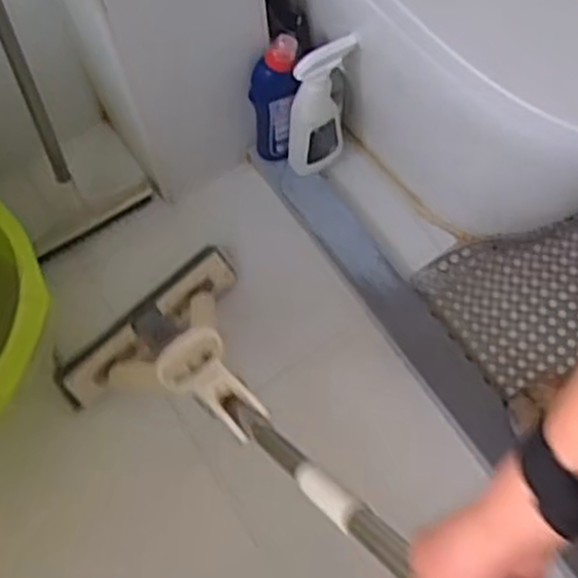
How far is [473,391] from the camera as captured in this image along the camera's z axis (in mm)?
1169

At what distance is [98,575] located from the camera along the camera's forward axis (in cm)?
121.1

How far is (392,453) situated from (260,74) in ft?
1.89

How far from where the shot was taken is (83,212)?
4.116ft

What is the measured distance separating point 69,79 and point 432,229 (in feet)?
2.08

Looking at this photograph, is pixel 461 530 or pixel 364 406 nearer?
pixel 461 530

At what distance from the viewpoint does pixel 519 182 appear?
1076mm

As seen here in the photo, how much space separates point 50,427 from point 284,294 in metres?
0.38

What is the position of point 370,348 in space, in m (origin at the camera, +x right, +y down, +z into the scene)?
(0.127, 0.089, 1.255)

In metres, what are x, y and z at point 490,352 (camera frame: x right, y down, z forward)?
(0.301, 0.093, 1.203)

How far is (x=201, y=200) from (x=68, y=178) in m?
0.22

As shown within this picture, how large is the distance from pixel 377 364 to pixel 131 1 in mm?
636

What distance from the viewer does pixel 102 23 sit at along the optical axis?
41.67 inches

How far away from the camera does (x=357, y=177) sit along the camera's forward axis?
1.28 metres

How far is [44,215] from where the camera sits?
127.0 centimetres

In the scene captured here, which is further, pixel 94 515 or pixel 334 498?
pixel 94 515

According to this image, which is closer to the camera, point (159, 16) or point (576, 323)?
point (159, 16)

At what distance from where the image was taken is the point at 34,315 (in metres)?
1.06

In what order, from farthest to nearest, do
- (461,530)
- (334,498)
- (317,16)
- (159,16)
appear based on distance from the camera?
(317,16), (159,16), (334,498), (461,530)

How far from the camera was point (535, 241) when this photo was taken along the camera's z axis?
1247 mm

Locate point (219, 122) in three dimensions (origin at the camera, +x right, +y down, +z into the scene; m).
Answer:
(-0.105, -0.253, 1.212)

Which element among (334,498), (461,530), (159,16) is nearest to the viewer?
(461,530)

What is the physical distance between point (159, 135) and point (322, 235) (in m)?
0.29
